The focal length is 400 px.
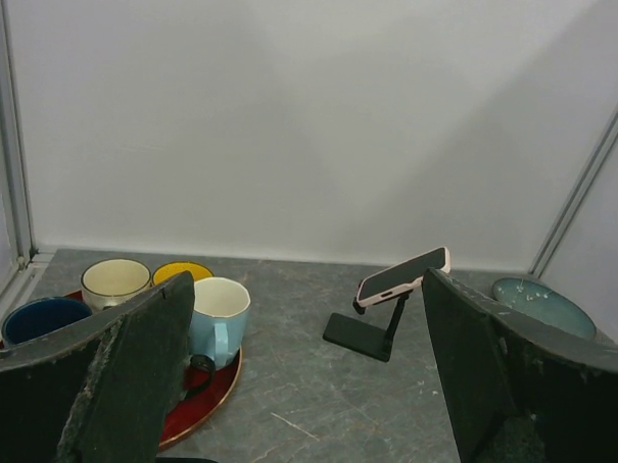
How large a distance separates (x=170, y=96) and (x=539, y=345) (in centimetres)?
71.6

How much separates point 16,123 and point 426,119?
731mm

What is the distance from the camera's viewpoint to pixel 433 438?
1.745 feet

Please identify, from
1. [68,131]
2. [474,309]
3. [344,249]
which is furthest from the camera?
[344,249]

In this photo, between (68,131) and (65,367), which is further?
(68,131)

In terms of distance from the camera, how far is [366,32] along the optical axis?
70.1 cm

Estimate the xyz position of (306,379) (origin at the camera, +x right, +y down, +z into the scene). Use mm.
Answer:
(-3, 214, 578)

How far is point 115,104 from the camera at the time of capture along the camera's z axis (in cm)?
67.1

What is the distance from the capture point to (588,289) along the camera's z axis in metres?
0.939

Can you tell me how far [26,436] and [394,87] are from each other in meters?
0.788

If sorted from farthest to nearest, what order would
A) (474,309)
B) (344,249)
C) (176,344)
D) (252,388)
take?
(344,249), (252,388), (176,344), (474,309)

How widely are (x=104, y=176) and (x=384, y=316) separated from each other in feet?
1.883

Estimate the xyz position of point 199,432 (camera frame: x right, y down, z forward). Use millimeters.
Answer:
(-130, 239, 474)

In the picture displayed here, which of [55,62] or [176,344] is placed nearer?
[176,344]

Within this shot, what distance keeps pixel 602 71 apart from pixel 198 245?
3.048ft

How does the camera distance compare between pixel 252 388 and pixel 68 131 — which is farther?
pixel 68 131

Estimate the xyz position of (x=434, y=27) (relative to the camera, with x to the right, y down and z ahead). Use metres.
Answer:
(0.229, -0.373, 0.721)

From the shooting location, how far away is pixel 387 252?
94.4 cm

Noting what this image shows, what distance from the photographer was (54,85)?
639 mm

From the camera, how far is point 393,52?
72.7 cm

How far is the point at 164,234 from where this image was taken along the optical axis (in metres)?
0.802

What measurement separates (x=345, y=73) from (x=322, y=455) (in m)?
0.613

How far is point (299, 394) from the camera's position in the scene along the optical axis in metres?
0.553
